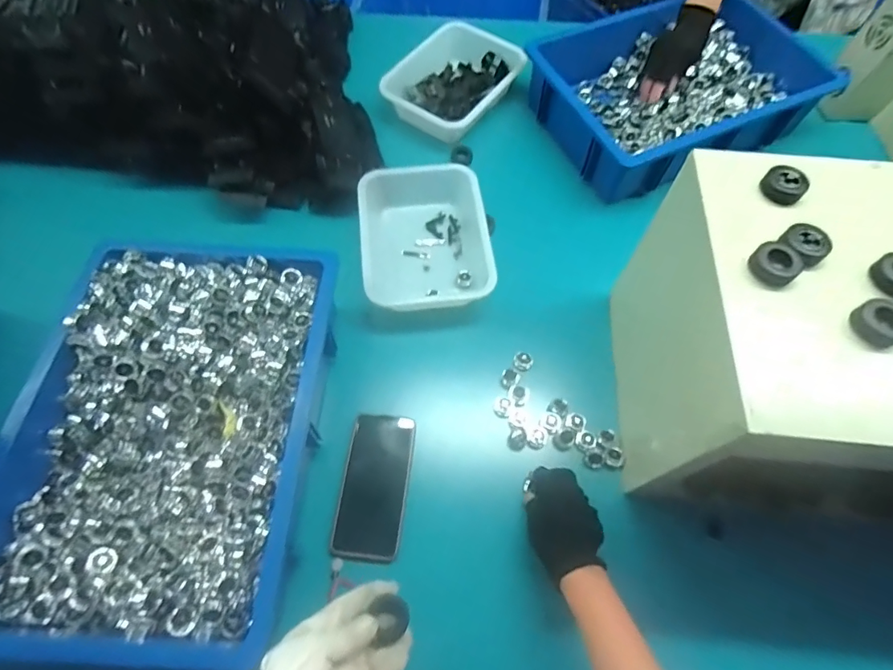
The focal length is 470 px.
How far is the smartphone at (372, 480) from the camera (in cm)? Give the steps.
Opposite edges: (386, 415), (361, 561)
Real span parallel to the image plane ≈ 18.0 cm
Apparent span = √((386 − 361)² + (561 − 415)²) = 148 px
Depth = focal length × real span / apparent span = 470 × 18.0 / 148 = 57.2 cm
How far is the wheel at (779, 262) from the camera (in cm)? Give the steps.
Opposite edges: (758, 247), (792, 281)
Real span parallel to the image plane ≈ 4.1 cm
Apparent span = √((792 − 758)² + (281 − 247)²) = 48 px
Depth = focal length × real span / apparent span = 470 × 4.1 / 48 = 40.1 cm
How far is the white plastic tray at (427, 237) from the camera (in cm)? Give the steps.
Opposite edges: (427, 165), (427, 309)
Real span parallel to the image plane ≈ 22.0 cm
Apparent span = 309 − 165 = 144 px
Depth = focal length × real span / apparent span = 470 × 22.0 / 144 = 71.8 cm
